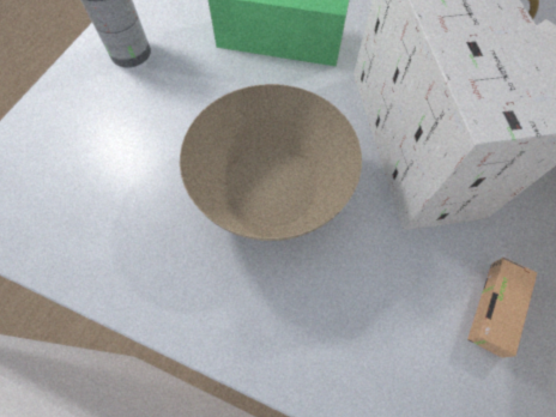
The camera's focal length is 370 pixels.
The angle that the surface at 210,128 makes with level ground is 65°.
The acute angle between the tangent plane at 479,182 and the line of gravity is 0°.
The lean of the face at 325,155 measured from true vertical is 37°.
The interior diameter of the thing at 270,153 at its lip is 0.18m.
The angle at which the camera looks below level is 65°.
